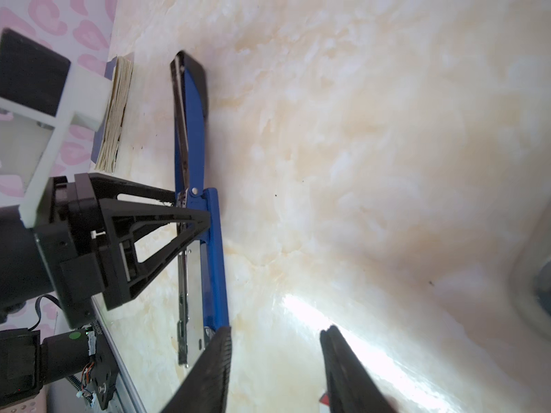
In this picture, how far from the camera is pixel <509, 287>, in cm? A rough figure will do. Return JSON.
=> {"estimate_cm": 10}
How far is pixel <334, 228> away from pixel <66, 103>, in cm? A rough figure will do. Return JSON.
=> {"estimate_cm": 17}
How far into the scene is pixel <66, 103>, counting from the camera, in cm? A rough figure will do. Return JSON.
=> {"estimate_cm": 13}
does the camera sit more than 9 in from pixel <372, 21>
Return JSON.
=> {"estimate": false}
